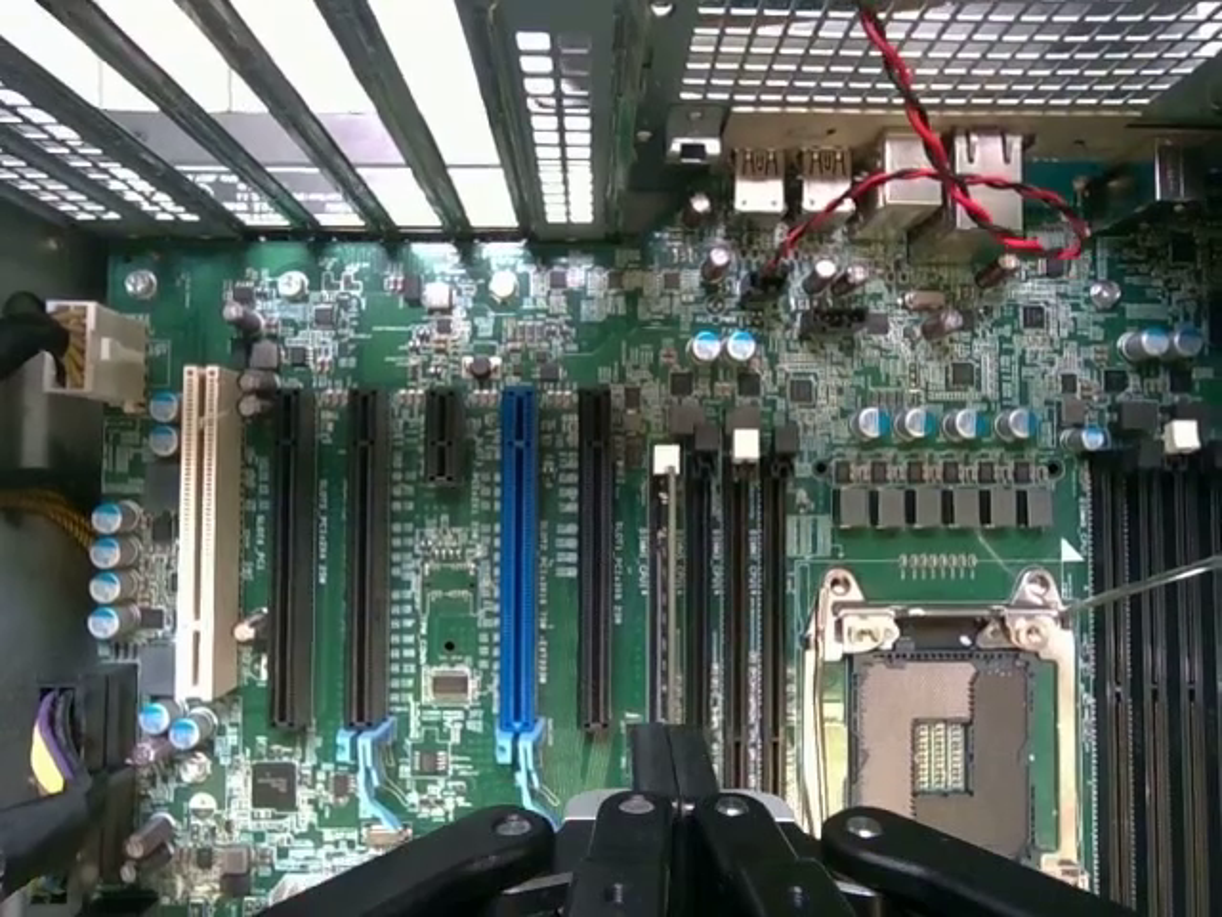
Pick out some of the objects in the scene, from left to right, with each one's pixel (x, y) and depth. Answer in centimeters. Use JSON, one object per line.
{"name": "silver blue capacitor", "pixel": [105, 623], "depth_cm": 19.5}
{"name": "silver blue capacitor", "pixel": [109, 551], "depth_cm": 19.5}
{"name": "silver blue capacitor", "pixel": [115, 587], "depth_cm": 19.5}
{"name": "silver blue capacitor", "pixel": [123, 516], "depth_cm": 19.7}
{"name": "silver blue capacitor", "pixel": [155, 717], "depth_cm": 19.5}
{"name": "silver blue capacitor", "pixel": [197, 726], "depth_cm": 19.6}
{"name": "white PCI slot", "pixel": [209, 560], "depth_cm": 19.1}
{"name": "black RAM slot", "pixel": [291, 619], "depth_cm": 19.5}
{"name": "black RAM slot", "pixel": [367, 560], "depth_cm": 19.8}
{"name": "black RAM slot", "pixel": [445, 436], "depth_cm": 19.9}
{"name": "green motherboard", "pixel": [508, 511], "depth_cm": 19.7}
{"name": "blue expansion slot", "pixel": [518, 407], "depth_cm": 20.1}
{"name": "black RAM slot", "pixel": [596, 469], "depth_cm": 20.1}
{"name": "black RAM slot", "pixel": [736, 623], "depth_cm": 20.2}
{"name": "black RAM slot", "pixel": [779, 469], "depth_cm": 19.7}
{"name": "silver blue capacitor", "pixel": [869, 423], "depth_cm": 20.2}
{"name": "silver blue capacitor", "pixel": [917, 423], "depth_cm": 20.2}
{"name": "silver blue capacitor", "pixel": [1018, 425], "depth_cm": 20.3}
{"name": "silver blue capacitor", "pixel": [1089, 438], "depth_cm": 20.3}
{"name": "silver blue capacitor", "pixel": [1150, 344], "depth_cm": 20.4}

